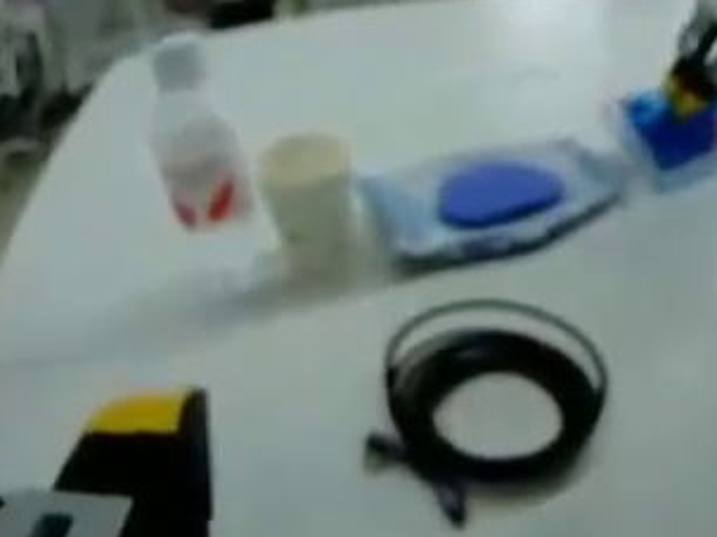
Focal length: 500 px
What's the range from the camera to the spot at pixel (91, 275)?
39.5 centimeters
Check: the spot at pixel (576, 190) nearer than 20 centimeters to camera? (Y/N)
N
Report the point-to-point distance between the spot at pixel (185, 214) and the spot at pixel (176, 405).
23.2 centimeters
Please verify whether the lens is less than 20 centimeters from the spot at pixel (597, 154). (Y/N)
N
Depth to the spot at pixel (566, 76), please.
61.6 centimeters
